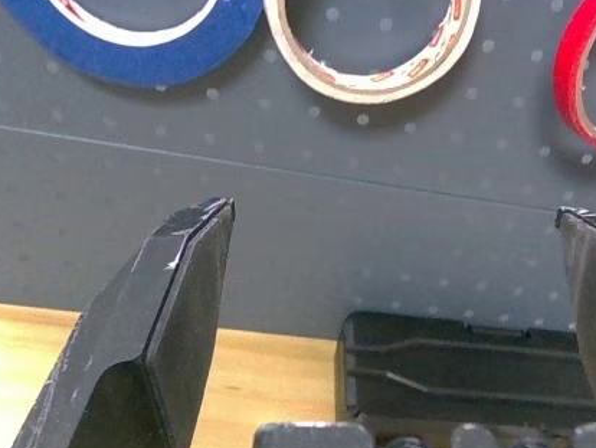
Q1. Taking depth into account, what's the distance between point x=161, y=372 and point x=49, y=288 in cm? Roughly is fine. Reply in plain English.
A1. Point x=49, y=288 lies at a distance from point x=161, y=372 of about 30cm.

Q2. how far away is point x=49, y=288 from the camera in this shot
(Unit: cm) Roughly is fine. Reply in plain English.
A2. From the viewpoint of this photo, point x=49, y=288 is 35cm away.

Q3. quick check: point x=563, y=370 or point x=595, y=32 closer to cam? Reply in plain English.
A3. Of point x=595, y=32 and point x=563, y=370, the one nearer the lens is point x=595, y=32.

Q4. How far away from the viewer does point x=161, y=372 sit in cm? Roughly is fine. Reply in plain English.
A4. The image puts point x=161, y=372 at a depth of 8cm.

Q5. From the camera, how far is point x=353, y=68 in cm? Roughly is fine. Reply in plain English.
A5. From where the picture was taken, point x=353, y=68 is about 26cm away.

